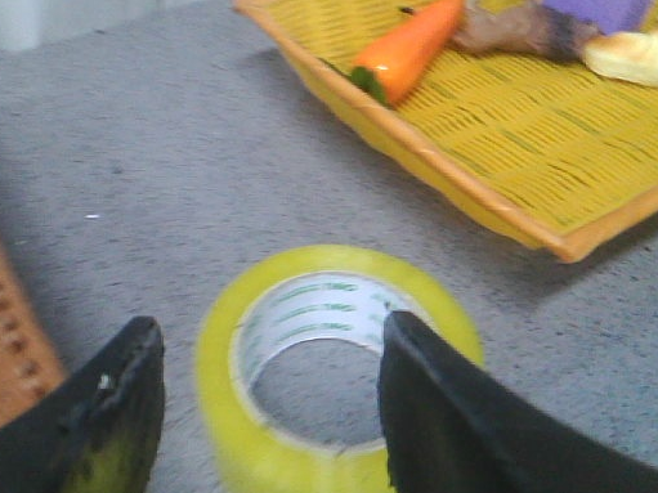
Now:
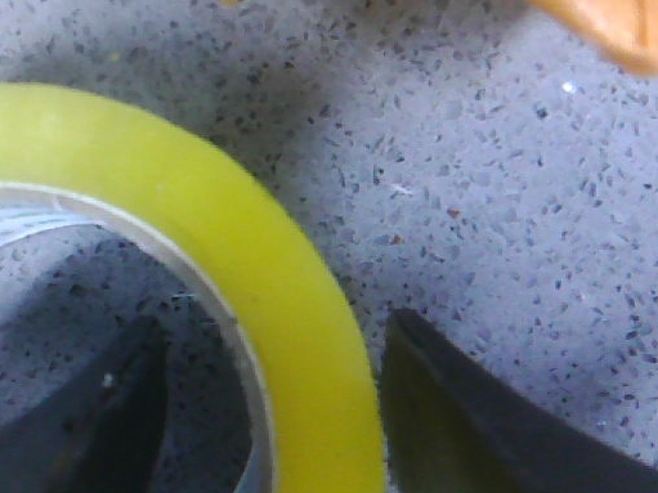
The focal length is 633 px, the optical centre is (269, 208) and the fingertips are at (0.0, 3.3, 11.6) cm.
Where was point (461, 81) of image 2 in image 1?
[518, 315]
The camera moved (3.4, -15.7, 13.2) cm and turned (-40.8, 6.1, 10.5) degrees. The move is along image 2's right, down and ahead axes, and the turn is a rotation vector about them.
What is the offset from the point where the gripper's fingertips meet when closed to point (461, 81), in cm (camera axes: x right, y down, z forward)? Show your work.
In image 1: (518, 315)
Lens distortion: small
With the camera's turn undone = (518, 315) rotated by (40.8, -6.1, -10.5) degrees = (448, -220)
Disparity in y = -220 - 81 = -301 px
Pixels from centre = -220 - 208 = -428 px
Depth = (focal length * move down - pixels from centre * move ahead) / disparity = (633 * (-15.7) - (-428) * 13.2) / (-301) = (-9938.1 - (-5649.6)) / (-301) = -4288.5 / (-301) = 14.2 cm
Right of the camera = (x - centre x) * depth / focal length = (461 - 269) * 14.2 / 633 = 4.3 cm
Down from the camera = (y - centre y) * depth / focal length = (81 - 208) * 14.2 / 633 = -2.8 cm
Offset = (right, down, depth) - fingertips = (4.3, -2.8, 14.2) - (0.0, 3.3, 11.6) = (4.3, -6.1, 2.6) cm
Between the fingers? no
